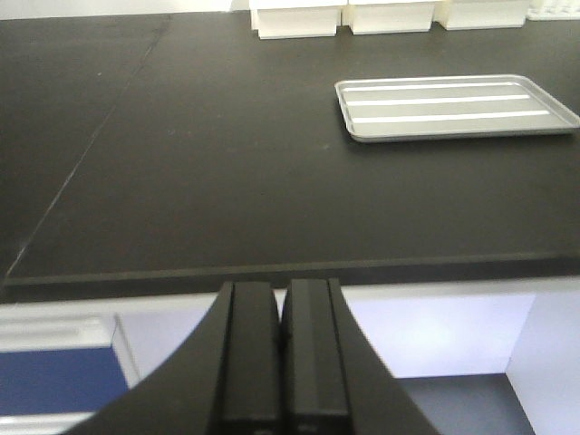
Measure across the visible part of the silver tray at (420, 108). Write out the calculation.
Physical size ≈ 23.8 cm
Endpoints: (343, 111), (560, 103)
Size in pixels = sqrt((560 - 343)^2 + (111 - 103)^2) = 217 px
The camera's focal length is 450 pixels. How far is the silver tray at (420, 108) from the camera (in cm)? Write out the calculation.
Depth = focal length * physical size / size in pixels = 450 * 23.8 / 217 = 49.4 cm
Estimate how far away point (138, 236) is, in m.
0.356
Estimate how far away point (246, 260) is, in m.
0.329
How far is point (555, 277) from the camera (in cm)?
32.9
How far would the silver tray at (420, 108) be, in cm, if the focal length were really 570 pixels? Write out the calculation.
Depth = focal length * physical size / size in pixels = 570 * 23.8 / 217 = 62.5 cm
